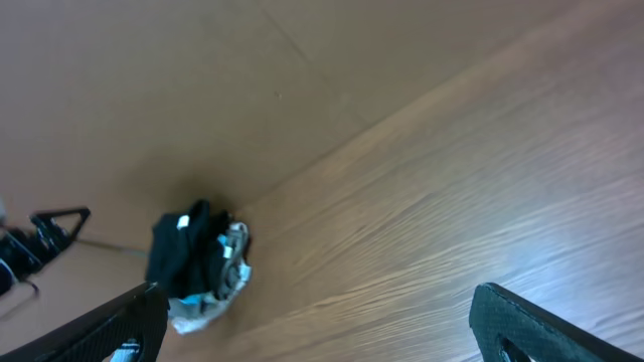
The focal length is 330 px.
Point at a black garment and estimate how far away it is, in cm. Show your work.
Location: (186, 260)
Edge pixels: (180, 297), (195, 203)
Apparent size = √((195 − 180)² + (297 − 203)²) = 95 px
Physical size ≈ 23.6 cm
Distance from the camera = focal length × physical size / apparent size = 330 × 23.6 / 95 = 82.0 cm
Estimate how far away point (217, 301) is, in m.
0.808
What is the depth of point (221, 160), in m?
0.833
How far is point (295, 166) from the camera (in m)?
0.911
